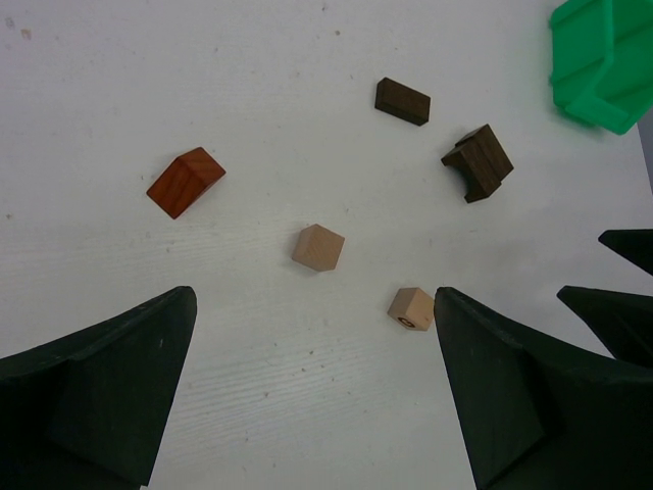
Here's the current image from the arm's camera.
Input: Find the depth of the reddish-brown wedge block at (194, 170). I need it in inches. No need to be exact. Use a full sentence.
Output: The distance between the lens and the reddish-brown wedge block at (194, 170) is 12 in.
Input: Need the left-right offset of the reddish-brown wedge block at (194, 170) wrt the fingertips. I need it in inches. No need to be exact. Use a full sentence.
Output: The left-right offset of the reddish-brown wedge block at (194, 170) with respect to the end effector is 4 in left.
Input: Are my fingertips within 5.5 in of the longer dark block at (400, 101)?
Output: no
